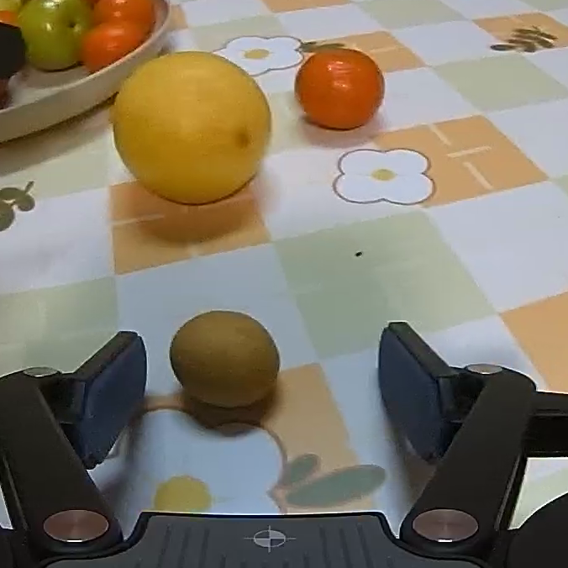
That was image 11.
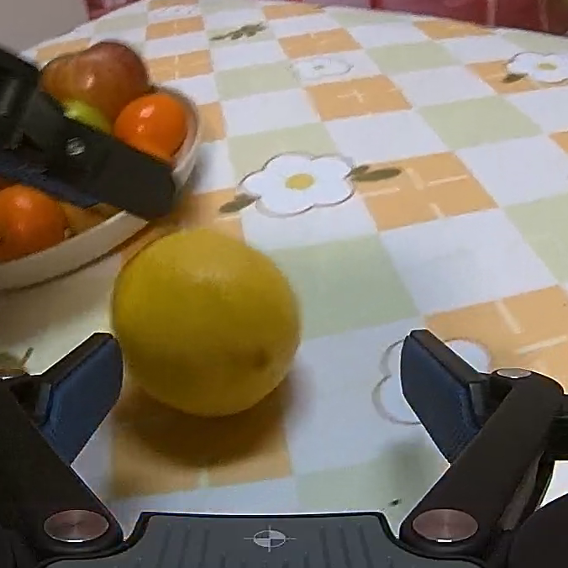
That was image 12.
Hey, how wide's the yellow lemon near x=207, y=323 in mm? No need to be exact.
57 mm.
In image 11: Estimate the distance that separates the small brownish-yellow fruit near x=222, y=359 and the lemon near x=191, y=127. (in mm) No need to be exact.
94 mm.
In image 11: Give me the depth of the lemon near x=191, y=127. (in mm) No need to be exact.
208 mm.
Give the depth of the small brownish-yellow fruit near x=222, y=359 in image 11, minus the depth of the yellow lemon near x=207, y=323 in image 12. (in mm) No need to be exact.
-30 mm.
